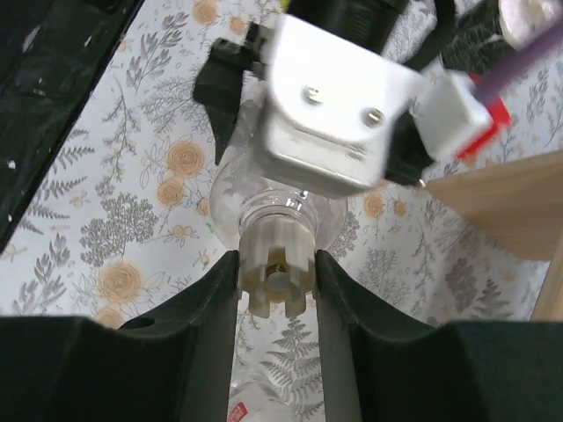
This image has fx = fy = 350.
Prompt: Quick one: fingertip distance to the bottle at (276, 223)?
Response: 0.8 in

